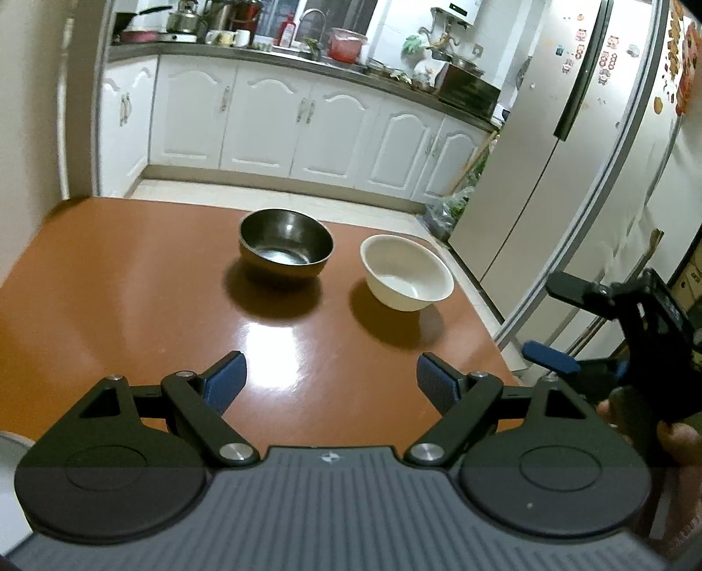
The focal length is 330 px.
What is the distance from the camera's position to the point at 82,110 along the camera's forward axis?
9.68 inches

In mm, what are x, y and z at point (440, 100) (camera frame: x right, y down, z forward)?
(557, -991, 1484)

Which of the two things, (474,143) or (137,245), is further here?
(474,143)

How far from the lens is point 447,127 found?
5.119 feet

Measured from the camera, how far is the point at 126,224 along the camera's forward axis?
28.5 centimetres

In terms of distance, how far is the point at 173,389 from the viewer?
8.5 cm

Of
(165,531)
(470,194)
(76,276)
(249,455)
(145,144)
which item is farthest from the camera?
(470,194)

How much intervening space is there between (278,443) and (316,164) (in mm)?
1549

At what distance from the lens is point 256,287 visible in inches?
10.92

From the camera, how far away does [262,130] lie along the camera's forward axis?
1376 mm

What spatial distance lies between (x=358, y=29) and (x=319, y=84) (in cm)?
70.8

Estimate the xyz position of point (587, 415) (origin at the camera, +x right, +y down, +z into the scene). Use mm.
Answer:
(65, 33, 61)

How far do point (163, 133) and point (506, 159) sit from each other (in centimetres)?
155.5

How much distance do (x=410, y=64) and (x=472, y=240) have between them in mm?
1187

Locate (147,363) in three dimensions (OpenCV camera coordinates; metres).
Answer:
(-0.124, 0.050, 0.188)

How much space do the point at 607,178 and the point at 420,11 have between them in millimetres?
1812

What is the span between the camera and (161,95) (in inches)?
44.41

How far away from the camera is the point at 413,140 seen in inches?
62.29

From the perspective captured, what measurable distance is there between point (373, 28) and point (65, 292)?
82.24 inches

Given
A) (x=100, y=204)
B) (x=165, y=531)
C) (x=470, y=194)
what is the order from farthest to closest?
1. (x=470, y=194)
2. (x=100, y=204)
3. (x=165, y=531)

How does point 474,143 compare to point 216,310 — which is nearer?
point 216,310

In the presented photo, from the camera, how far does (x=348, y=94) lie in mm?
1359

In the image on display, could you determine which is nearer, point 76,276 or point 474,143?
point 76,276
